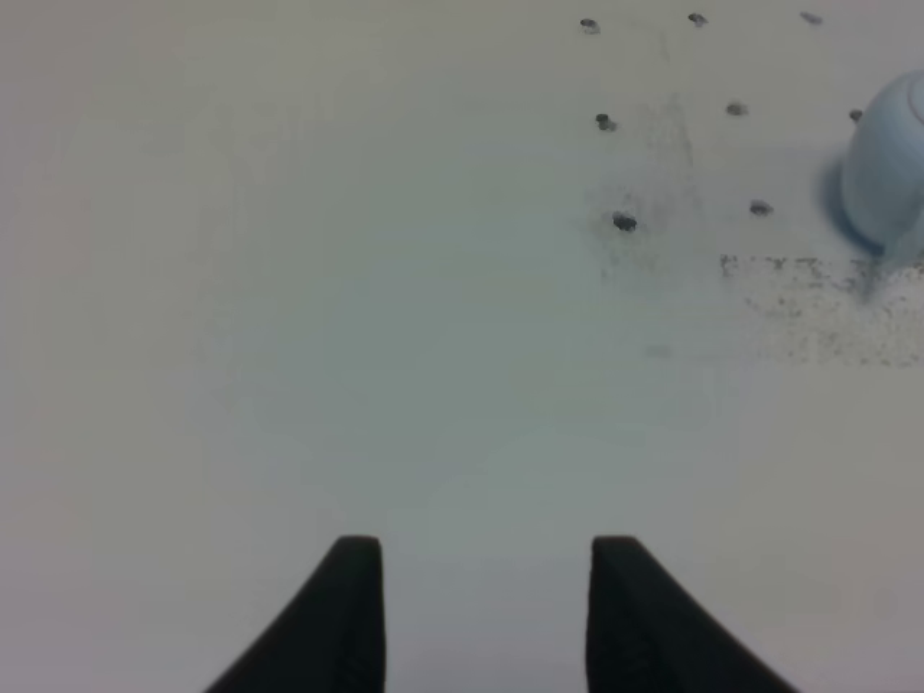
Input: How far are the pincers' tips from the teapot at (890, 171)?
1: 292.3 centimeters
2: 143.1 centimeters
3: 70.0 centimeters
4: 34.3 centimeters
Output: 4: 34.3 centimeters
